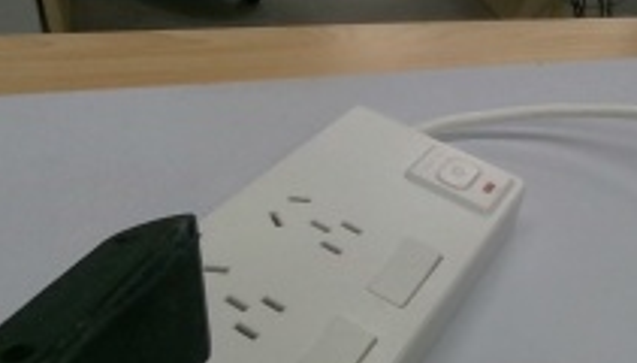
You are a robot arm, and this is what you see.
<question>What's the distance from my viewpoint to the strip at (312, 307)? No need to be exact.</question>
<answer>21 centimetres, roughly.</answer>
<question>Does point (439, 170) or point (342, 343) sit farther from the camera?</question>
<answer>Point (439, 170) sits farther back.</answer>
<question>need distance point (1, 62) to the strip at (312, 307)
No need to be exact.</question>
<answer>Straight line: 26 centimetres.</answer>
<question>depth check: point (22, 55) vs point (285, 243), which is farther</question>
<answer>Point (22, 55) is further away.</answer>
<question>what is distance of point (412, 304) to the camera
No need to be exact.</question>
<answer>Point (412, 304) sits about 21 centimetres away.</answer>
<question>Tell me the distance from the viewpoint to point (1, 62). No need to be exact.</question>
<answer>Somewhere near 38 centimetres.</answer>
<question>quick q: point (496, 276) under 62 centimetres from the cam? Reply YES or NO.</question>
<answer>YES</answer>
